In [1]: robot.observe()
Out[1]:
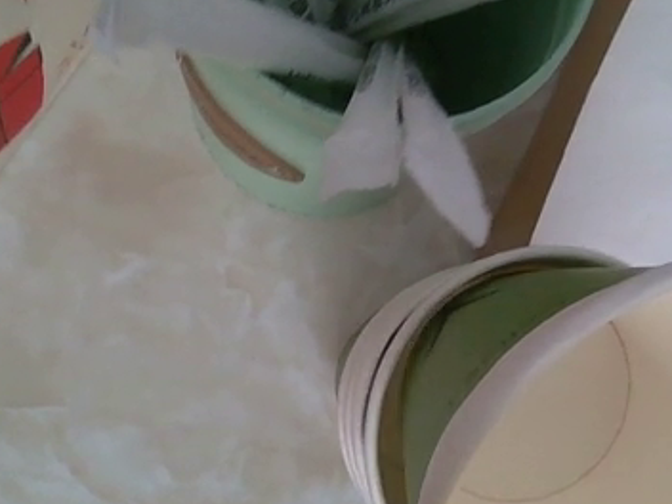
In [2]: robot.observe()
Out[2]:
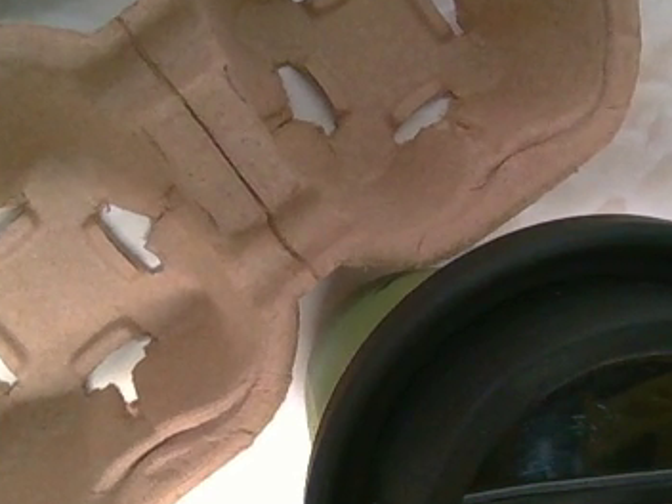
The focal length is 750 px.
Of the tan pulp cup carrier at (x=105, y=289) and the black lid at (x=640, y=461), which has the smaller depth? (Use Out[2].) The black lid is nearer the lens.
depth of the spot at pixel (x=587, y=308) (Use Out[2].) 89mm.
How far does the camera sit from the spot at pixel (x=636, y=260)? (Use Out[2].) Roughly 97mm from the viewpoint.
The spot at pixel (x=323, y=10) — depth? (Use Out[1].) I'd say 231mm.
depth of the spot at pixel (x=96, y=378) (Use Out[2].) That's 206mm.
